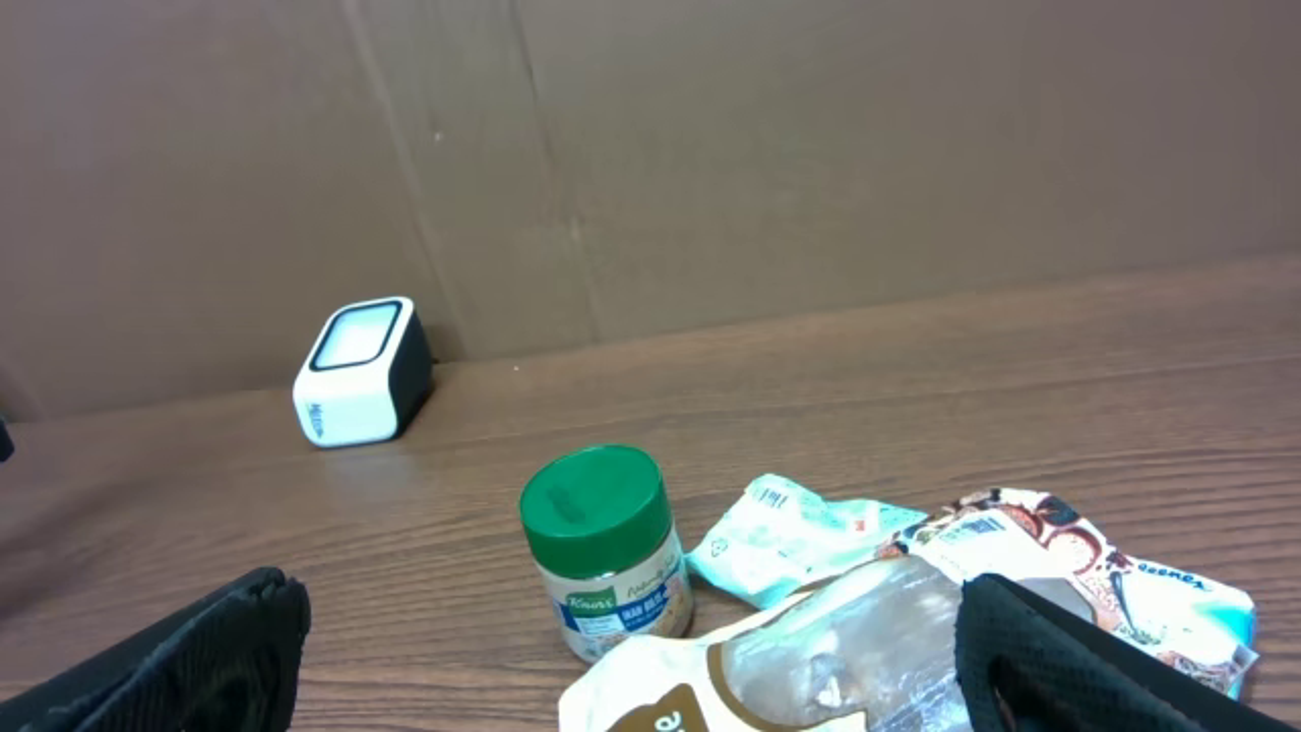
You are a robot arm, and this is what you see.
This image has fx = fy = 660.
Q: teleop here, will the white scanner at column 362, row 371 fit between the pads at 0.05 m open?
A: no
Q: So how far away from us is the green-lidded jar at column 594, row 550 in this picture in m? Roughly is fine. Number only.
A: 0.27
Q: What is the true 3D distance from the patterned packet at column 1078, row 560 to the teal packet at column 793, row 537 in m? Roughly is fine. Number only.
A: 0.12
